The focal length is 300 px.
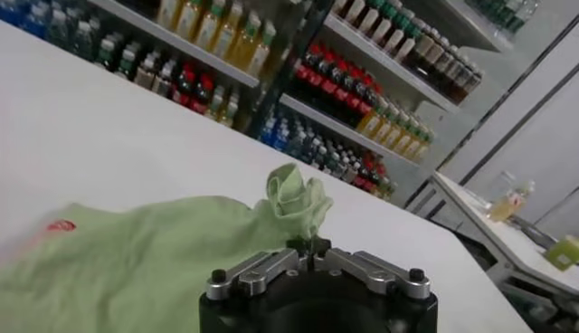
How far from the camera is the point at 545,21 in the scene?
4.298ft

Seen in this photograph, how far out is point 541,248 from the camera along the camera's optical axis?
137.7cm

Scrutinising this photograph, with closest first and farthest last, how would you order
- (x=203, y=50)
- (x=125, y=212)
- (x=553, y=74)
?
(x=125, y=212)
(x=203, y=50)
(x=553, y=74)

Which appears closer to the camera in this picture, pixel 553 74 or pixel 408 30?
pixel 408 30

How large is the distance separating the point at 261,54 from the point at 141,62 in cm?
47.6

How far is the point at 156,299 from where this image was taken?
23.8cm

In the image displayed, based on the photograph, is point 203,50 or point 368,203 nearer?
point 368,203

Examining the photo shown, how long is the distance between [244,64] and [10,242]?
1.101 metres

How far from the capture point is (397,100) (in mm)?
1723

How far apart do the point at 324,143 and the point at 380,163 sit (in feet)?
1.405

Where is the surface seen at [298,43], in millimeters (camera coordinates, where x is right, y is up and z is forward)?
(34, 466, 1091)

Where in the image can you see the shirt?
[293, 192]

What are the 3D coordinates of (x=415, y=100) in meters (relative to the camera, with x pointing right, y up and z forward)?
(0.765, 0.427, 1.805)

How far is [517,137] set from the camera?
2376 millimetres

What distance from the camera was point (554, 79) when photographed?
2140 mm

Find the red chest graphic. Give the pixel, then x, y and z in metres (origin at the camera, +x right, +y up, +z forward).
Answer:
[58, 224], at (-0.194, -0.045, 0.247)

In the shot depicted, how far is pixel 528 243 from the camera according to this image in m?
1.307

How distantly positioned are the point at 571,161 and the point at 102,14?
11.567 ft

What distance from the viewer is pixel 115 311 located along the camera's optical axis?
0.723ft
